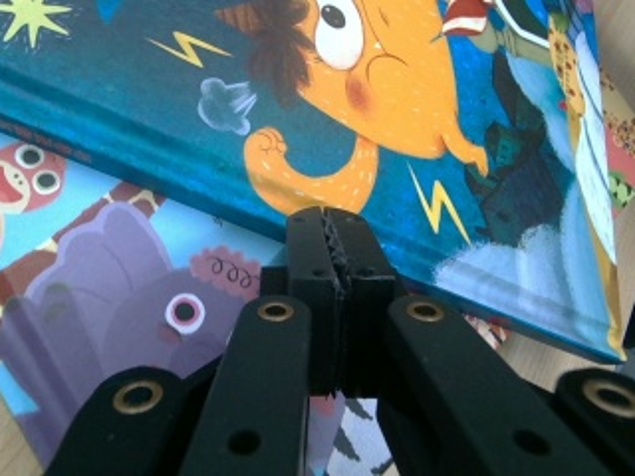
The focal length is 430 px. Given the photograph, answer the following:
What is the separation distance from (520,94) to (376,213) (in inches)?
3.87

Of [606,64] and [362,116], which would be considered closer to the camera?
[362,116]

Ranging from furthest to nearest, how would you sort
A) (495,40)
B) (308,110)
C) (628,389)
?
(495,40)
(308,110)
(628,389)

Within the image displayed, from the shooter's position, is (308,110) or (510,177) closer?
(308,110)

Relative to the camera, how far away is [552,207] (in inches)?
6.37

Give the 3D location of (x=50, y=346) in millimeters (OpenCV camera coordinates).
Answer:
(-60, 24, 92)

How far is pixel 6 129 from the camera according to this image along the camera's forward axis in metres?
0.10

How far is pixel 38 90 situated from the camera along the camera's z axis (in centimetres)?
9.9

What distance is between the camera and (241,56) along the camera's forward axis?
115 millimetres

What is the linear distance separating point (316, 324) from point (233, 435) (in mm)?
33

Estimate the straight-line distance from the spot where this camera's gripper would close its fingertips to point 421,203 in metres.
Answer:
0.04

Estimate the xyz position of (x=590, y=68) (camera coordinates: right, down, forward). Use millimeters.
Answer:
(123, -77, 205)

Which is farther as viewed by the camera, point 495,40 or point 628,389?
point 495,40

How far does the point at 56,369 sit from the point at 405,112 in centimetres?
12.1

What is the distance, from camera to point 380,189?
0.401ft

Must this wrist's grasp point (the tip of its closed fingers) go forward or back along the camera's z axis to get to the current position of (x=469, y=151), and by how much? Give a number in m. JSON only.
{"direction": "forward", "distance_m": 0.036}

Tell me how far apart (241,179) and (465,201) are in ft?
0.24

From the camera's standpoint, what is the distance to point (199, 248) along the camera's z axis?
111mm

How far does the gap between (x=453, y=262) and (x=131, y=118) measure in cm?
9.4

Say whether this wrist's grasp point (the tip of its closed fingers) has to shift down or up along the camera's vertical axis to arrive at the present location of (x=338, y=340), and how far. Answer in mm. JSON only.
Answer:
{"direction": "down", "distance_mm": 17}

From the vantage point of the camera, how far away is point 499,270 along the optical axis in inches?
5.15

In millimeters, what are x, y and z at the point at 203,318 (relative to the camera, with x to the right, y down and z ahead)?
(-28, 20, 103)

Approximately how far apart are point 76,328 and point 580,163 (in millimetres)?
186

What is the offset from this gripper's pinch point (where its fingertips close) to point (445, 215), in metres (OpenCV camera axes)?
(0.037, -0.009, 0.018)

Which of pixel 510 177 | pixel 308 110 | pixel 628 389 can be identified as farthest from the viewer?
pixel 510 177

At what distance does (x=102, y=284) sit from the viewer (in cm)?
9.9

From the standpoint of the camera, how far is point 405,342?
6.7cm
